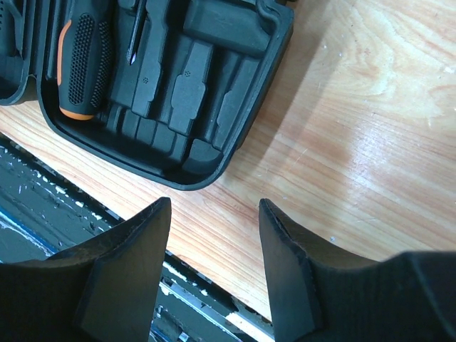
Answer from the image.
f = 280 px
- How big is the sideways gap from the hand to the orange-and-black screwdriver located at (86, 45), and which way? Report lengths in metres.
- 0.076 m to the left
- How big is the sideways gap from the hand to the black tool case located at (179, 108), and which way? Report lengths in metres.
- 0.020 m to the left
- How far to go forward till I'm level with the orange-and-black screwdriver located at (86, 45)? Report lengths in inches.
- 3.1 in
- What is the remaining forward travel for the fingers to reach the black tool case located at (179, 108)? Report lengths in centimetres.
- 4.7 cm
